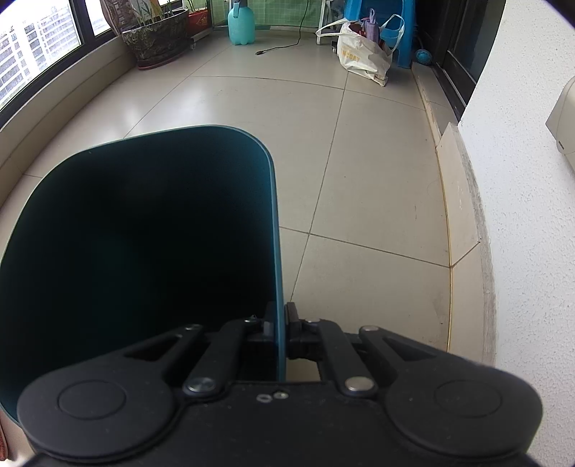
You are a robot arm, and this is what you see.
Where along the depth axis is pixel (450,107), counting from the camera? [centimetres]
Approximately 64.2cm.
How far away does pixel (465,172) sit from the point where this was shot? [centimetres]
41.7cm.
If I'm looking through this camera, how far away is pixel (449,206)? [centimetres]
About 48.0cm.
